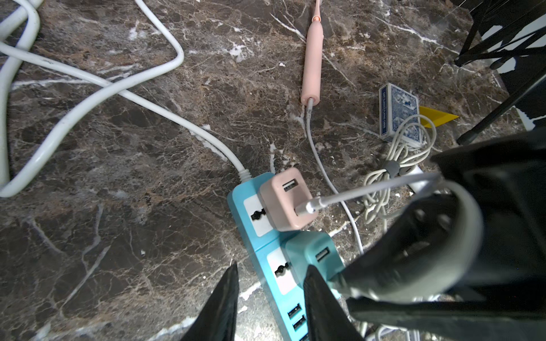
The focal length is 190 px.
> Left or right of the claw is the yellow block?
right
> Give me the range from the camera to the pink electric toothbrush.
about 28.3 cm
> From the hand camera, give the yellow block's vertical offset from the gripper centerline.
up 1.2 cm
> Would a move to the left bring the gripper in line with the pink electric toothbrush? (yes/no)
no
